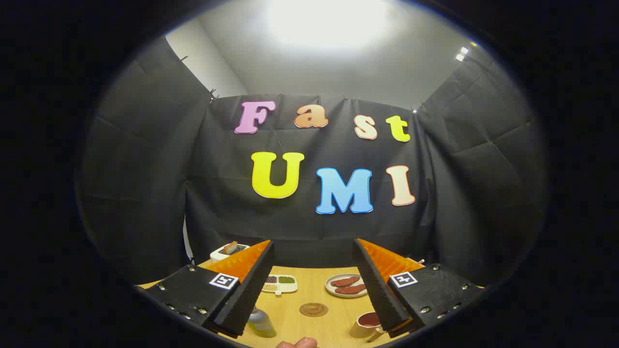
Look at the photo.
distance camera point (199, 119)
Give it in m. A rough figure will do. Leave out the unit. 0.88
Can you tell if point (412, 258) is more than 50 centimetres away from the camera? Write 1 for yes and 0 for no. 1
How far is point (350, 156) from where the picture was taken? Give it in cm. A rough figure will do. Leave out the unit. 98
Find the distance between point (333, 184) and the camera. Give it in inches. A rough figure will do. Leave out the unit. 36
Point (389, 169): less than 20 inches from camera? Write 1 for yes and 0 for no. 0
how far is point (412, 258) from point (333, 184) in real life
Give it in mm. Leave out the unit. 836
